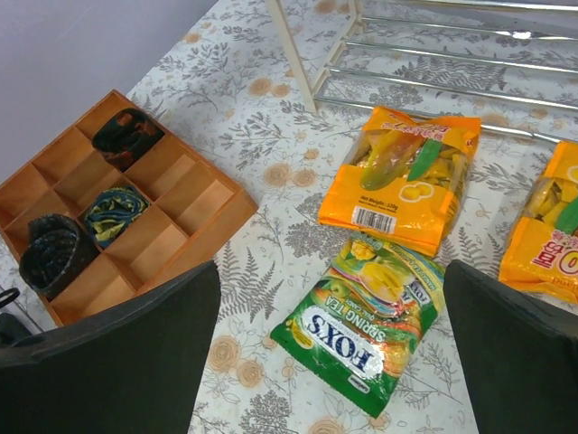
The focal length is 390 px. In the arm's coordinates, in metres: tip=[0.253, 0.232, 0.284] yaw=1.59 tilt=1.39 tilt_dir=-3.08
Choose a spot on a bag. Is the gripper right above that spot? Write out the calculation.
Bag: pixel (395, 194)
Spot straight below the gripper: (398, 370)
Offset right in the image ~ 0.015 m
Offset up in the image ~ 0.166 m
Image right, in the arm's axes = (cos(yaw), sin(yaw)) = (cos(1.59), sin(1.59)) = (-0.019, 1.000)
Image up, in the arm's axes = (-sin(yaw), cos(yaw)) = (-1.000, -0.019)
Move = offset right * image right + offset up * image up = 0.015 * (-0.019, 1.000) + 0.166 * (-1.000, -0.019) = (-0.166, 0.012) m
Goal = tip + move = (0.253, 0.232) + (-0.166, 0.012) = (0.087, 0.244) m
Distance to move = sqrt((-0.166)**2 + 0.012**2) = 0.166 m
Lined up (within 0.02 m)? 0.166 >= 0.02, so no
